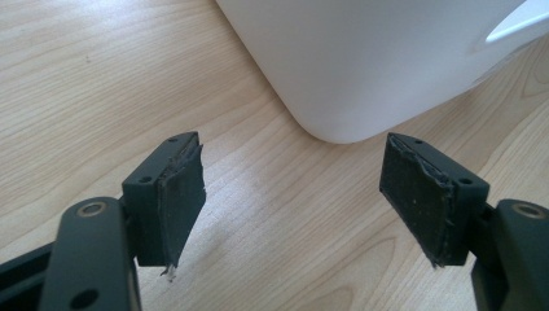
Are the camera and the white bin located at (369,58) less than 0.067m apart?
No.

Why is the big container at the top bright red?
It isn't red; it's white.

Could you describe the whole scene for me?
A pair of black gripper jaws is open above a light surface with a wood-grain pattern. Part of a smooth white object with a rounded corner comes in from the top of the view. The space between the jaws looks empty apart from the surface and the object's corner.

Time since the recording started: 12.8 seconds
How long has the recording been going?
12.8 seconds

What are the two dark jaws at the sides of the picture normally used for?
They are normally used to grip and hold objects so they can be picked up or moved.

